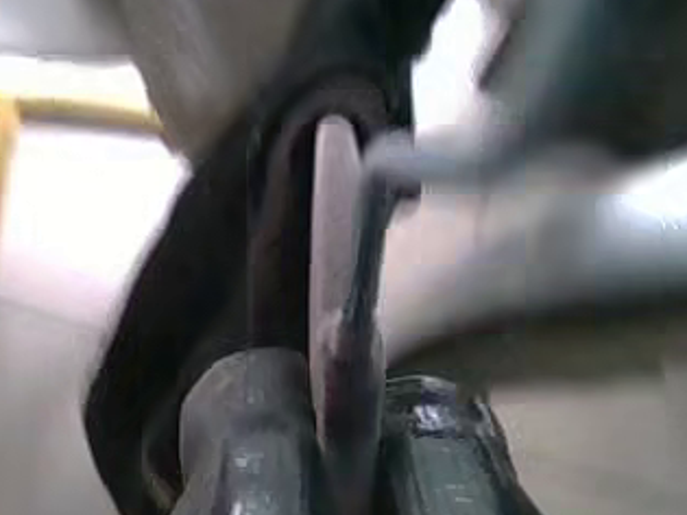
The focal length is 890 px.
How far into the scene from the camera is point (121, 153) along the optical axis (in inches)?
40.17

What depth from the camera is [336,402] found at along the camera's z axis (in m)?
0.08

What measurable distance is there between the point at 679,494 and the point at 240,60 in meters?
0.71

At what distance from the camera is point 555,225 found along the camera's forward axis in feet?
1.40

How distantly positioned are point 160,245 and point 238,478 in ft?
0.39

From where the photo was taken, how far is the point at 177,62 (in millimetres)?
556

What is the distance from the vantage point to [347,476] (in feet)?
0.24

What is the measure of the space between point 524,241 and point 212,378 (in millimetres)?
364

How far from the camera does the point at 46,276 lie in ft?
3.06

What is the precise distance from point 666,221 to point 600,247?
2.8 centimetres

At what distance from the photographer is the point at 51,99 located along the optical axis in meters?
1.03

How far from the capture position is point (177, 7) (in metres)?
0.55

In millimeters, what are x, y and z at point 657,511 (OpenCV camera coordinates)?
(335, 276, 971)

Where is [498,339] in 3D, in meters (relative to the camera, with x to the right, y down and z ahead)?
(0.072, 0.040, 0.429)

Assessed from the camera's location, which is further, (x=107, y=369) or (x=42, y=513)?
(x=42, y=513)
